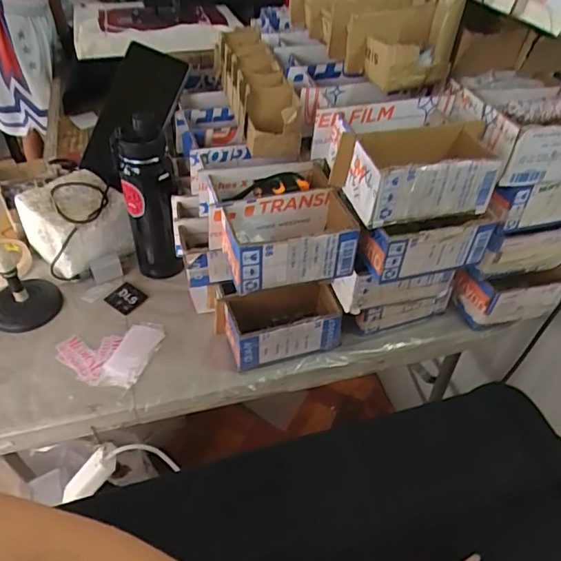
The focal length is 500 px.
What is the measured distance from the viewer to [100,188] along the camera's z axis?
0.902 m

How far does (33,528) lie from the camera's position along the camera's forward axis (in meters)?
0.279

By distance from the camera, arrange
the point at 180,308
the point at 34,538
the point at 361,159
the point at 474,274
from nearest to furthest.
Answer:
1. the point at 34,538
2. the point at 361,159
3. the point at 474,274
4. the point at 180,308

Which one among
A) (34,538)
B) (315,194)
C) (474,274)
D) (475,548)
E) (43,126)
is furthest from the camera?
(43,126)

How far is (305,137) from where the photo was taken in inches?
29.34

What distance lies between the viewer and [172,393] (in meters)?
0.717

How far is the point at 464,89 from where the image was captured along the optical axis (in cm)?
69.8

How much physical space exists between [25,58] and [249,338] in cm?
155.1

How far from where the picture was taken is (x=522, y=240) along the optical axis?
73.7 centimetres

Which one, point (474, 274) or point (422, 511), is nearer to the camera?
point (422, 511)

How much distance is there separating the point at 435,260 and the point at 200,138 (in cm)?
41.1

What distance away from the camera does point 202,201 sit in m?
0.740

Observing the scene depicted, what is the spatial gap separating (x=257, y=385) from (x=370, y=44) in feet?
1.637

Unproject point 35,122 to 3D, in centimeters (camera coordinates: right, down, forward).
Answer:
(-86.8, -56.1, 178.9)

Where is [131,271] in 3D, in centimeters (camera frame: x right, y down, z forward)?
(-26.9, -1.6, 91.4)

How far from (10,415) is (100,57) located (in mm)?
1162

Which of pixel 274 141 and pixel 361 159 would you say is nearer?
pixel 361 159

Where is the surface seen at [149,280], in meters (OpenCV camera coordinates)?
(-0.234, -0.001, 0.899)

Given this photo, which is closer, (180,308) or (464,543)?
(464,543)

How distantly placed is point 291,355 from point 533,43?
1.873 feet

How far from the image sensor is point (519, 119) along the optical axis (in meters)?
0.643

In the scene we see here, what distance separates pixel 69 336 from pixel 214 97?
463 mm

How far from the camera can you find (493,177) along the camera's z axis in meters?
0.595
